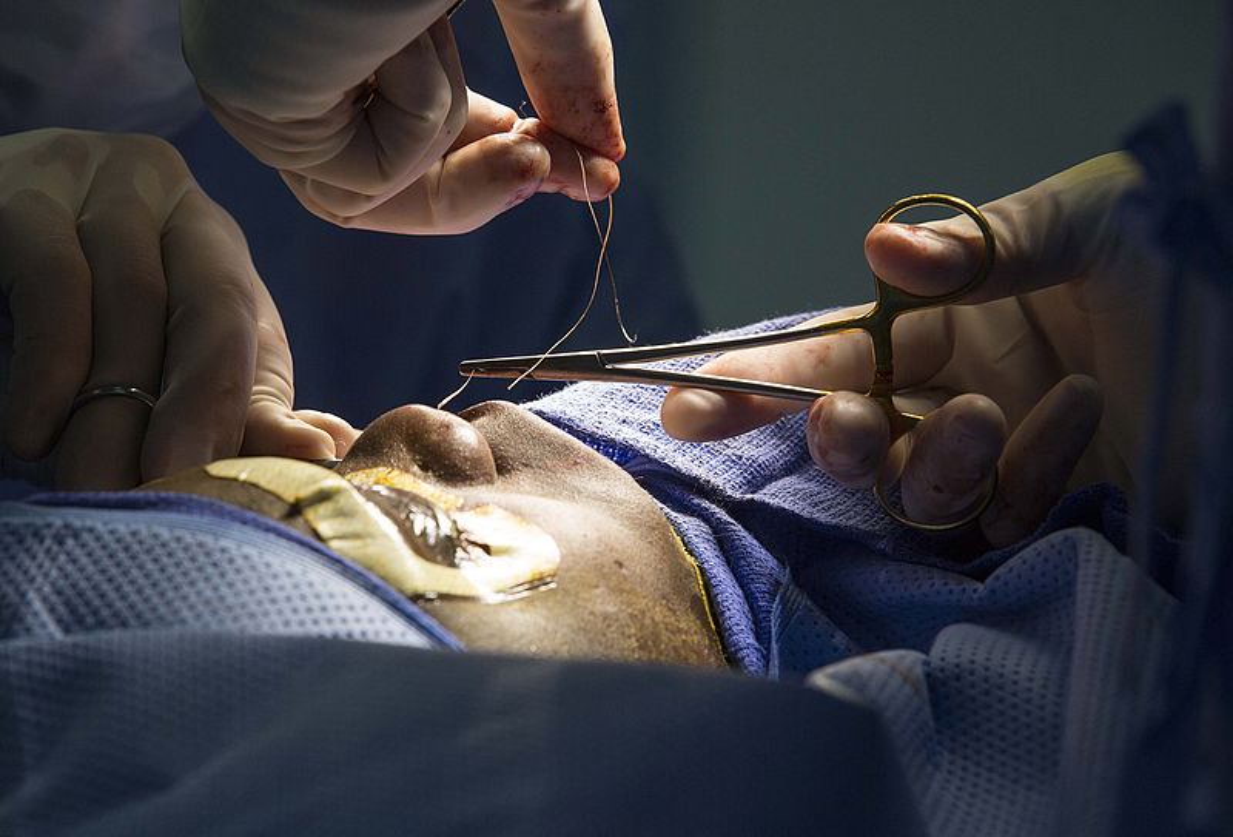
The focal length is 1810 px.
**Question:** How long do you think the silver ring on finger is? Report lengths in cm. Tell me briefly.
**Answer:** From one end to the other, the silver ring on finger is roughly 2.1 centimetres.

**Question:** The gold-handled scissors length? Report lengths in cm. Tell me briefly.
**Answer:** At its longest, the gold-handled scissors measures roughly 14.2 centimetres.

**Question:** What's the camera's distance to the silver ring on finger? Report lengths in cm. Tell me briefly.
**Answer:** The camera sees the silver ring on finger at a depth of 46.9 centimetres.

